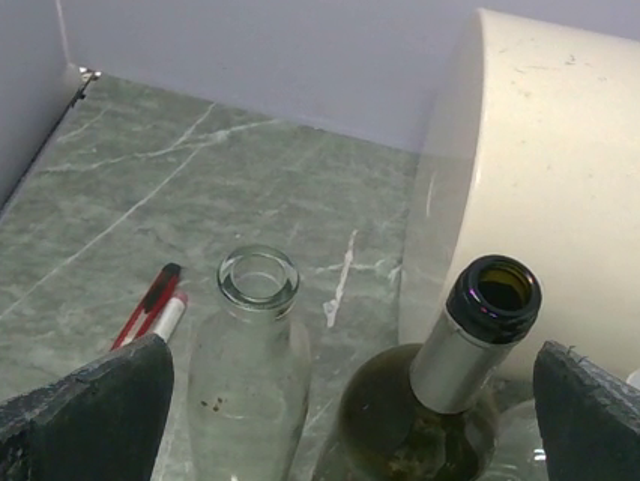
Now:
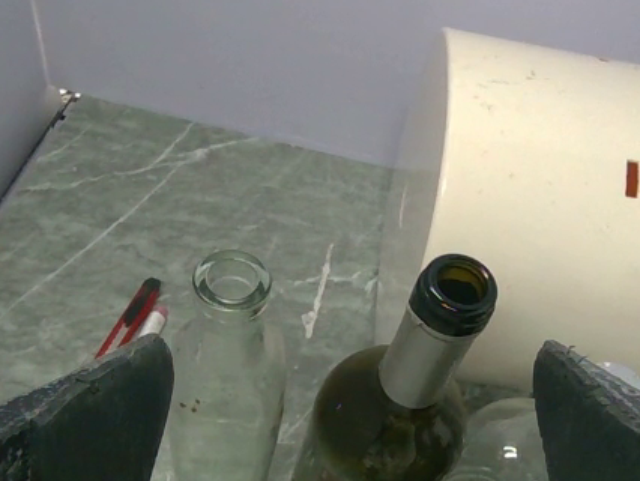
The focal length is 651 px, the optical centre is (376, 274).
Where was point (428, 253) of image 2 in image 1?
[462, 247]
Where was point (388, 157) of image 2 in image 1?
[414, 141]
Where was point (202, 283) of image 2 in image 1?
[226, 279]
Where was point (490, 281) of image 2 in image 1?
[534, 286]
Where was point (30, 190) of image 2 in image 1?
[50, 171]
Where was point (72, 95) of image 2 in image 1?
[93, 74]
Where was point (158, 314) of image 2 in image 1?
[178, 301]
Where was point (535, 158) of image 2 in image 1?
[574, 149]
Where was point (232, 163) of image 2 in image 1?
[253, 145]
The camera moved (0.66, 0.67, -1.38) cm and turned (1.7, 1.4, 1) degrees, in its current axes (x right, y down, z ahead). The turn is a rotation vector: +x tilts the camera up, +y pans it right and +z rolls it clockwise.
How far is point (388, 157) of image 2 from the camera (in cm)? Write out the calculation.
Same point in image 1: (414, 141)
Lens distortion: small
Without the rotation = (414, 141) rotated by (-1.7, -1.4, -1) degrees = (396, 161)
Shift in x = 396 - 388 = 8 px, too small to triangulate
Depth by eye ≈ 67.2 cm
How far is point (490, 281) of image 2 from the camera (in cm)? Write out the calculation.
Same point in image 1: (534, 286)
Lens distortion: small
Without the rotation = (534, 286) rotated by (-1.7, -1.4, -1) degrees = (518, 303)
Shift in x = 518 - 490 = 28 px
Pixels from centre = 518 - 376 = 142 px
Depth = (focal length · move right - pixels from centre · move ahead) / shift = (651 · 0.66 - 142 · (-1.38)) / 28 = (429.66 - (-195.96)) / 28 = 625.62 / 28 = 22.3 cm
